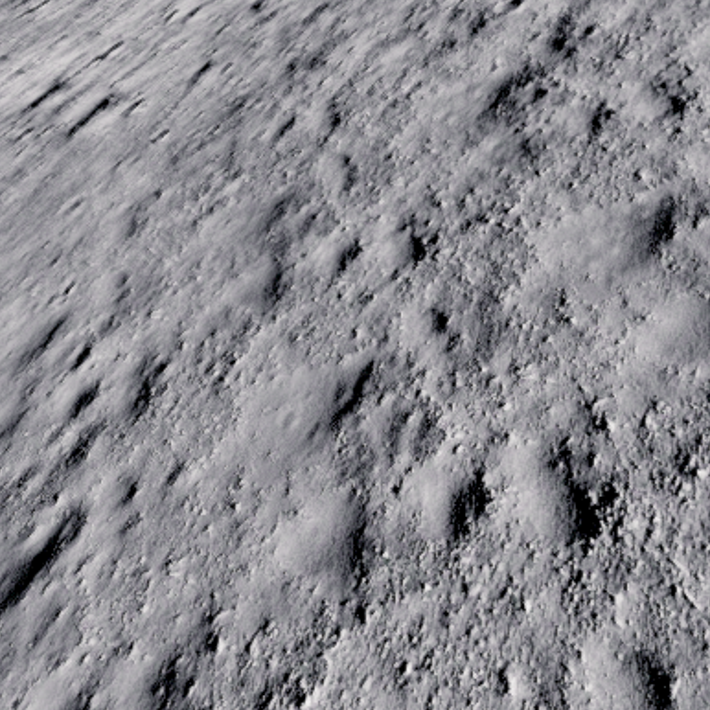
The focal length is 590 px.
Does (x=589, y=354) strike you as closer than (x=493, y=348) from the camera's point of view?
Yes

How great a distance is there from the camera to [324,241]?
344 inches

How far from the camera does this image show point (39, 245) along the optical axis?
12060 millimetres

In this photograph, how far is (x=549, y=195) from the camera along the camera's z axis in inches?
291

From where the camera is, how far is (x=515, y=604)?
4866 millimetres

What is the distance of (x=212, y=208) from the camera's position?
412 inches

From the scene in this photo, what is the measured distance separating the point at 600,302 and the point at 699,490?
227 centimetres

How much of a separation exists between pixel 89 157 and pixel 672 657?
1404cm

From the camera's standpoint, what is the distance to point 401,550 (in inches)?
219

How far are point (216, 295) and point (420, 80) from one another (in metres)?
5.33

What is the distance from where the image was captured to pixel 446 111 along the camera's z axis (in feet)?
30.9

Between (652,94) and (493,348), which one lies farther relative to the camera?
(652,94)

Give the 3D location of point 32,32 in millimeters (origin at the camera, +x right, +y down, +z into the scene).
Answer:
(-10897, -11205, 21534)

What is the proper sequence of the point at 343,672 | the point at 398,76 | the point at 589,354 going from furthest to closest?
the point at 398,76 → the point at 589,354 → the point at 343,672

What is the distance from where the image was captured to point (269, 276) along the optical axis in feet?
28.8

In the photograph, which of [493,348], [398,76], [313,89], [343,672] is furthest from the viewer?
[313,89]

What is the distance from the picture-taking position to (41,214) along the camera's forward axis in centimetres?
1283

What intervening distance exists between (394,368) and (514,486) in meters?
2.03

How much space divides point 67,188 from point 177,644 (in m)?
10.3

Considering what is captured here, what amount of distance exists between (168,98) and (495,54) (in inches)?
310

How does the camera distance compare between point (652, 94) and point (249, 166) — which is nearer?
point (652, 94)

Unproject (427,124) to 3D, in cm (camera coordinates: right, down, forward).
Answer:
(123, -383, 942)

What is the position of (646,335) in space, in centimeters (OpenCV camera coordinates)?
(302, -20, 568)
